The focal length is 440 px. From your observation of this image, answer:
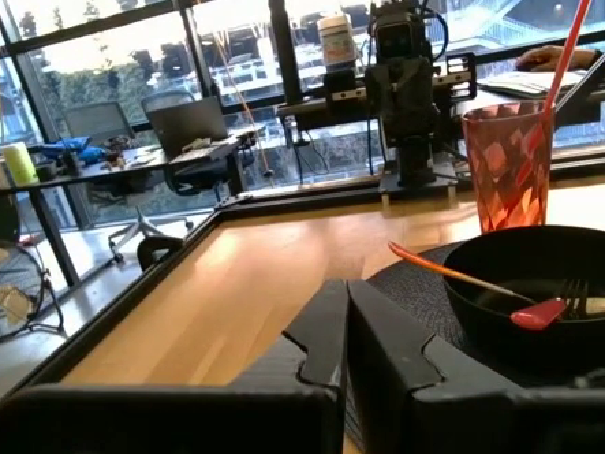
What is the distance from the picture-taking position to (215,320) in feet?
1.66

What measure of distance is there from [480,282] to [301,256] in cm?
29.1

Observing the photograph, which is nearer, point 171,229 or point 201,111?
point 201,111

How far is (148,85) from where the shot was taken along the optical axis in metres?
3.51

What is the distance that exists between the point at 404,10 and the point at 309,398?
2.147ft

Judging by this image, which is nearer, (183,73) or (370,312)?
(370,312)

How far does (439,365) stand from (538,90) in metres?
1.05

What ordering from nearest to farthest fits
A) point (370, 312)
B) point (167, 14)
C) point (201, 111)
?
point (370, 312)
point (201, 111)
point (167, 14)

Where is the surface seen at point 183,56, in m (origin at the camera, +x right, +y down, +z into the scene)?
(-0.918, -1.313, 3.399)

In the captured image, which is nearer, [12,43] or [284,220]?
[284,220]

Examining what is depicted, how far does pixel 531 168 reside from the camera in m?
0.45

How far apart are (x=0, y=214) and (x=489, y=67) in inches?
142.33

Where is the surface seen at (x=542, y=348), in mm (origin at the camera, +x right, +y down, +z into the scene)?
(169, 85, 308)

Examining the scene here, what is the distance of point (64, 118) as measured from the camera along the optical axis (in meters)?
3.46

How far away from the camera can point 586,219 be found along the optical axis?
55.0cm

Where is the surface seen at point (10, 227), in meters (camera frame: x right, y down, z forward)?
(-2.097, 0.005, 3.164)

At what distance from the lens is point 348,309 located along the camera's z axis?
0.281 feet

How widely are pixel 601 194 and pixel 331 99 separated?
0.65 meters

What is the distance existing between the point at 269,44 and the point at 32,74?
2021 millimetres

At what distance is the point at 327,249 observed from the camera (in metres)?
0.63

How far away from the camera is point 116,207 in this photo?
3658 millimetres

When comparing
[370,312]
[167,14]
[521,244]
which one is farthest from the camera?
[167,14]

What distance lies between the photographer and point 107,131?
3443mm
